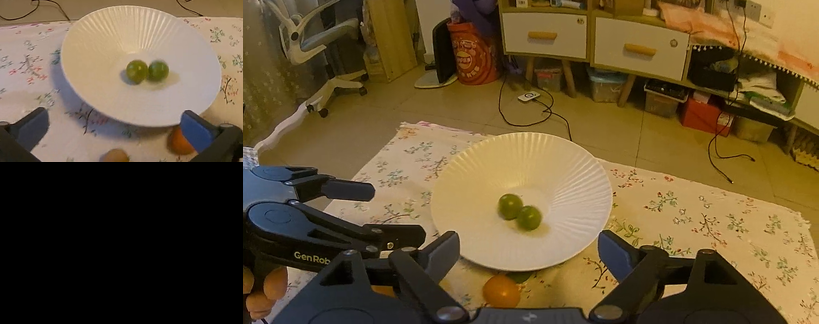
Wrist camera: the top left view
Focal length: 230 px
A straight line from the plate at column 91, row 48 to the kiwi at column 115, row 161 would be 16cm long.
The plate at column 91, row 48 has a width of 21cm.
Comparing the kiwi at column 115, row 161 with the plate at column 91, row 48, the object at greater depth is the plate.
